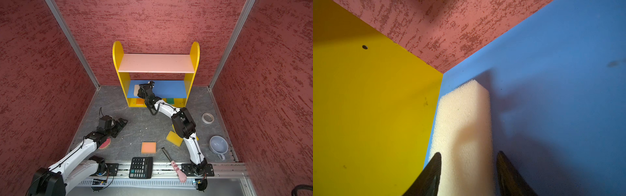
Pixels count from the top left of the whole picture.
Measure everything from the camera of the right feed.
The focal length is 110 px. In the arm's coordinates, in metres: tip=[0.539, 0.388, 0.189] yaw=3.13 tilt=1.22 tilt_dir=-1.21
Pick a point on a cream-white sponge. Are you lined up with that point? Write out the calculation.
Cream-white sponge: at (464, 126)
Spot straight below the gripper: (468, 158)
Error right in the picture ≈ -0.004 m
Error up in the picture ≈ 0.027 m
Picture right, in the arm's axes = (cos(yaw), sin(yaw)) = (cos(3.13), sin(3.13)) = (-1.000, 0.012)
Picture up, in the arm's axes = (-sin(yaw), cos(yaw)) = (-0.012, -1.000)
Move = error right * picture right + error up * picture up = -0.004 * (-1.000, 0.012) + 0.027 * (-0.012, -1.000) = (0.004, -0.027) m
Goal = tip + move = (0.539, 0.388) + (0.004, -0.027) = (0.543, 0.361) m
Length of the move = sqrt(0.004^2 + (-0.027)^2) = 0.027 m
Lined up (within 0.02 m)? 0.027 >= 0.02, so no
